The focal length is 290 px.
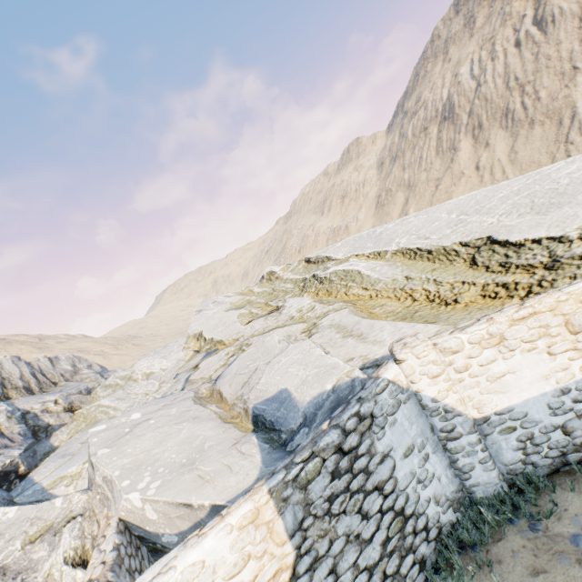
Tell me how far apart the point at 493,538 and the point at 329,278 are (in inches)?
347

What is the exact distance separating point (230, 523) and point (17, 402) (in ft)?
64.1

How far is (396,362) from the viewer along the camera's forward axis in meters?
5.30

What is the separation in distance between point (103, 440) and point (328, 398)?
545 cm

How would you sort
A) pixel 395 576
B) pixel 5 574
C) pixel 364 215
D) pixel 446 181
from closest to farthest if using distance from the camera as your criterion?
pixel 395 576 < pixel 5 574 < pixel 446 181 < pixel 364 215

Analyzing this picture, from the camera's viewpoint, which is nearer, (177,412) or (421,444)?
(421,444)

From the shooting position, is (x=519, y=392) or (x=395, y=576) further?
(x=519, y=392)

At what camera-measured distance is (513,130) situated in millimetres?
35125

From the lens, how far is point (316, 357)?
646 cm

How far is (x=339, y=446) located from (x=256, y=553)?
1.74 meters

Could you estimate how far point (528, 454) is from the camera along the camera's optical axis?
525 centimetres

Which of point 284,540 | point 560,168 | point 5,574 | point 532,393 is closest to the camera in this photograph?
point 284,540

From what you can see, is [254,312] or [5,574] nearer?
[5,574]

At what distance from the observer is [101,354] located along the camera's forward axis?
56594 millimetres

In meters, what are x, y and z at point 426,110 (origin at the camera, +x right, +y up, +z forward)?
(25.59, 33.98, 54.78)

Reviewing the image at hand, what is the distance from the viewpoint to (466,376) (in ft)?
17.1

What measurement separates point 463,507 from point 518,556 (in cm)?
93

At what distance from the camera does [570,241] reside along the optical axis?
7.10 meters

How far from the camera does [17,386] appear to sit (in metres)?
19.6

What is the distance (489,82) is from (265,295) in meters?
49.1

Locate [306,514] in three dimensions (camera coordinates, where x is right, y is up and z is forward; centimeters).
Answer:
(23, -320, 418)

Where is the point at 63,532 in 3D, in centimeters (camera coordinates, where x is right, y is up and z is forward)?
(-461, -489, 589)

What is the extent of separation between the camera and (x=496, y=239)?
8523 millimetres
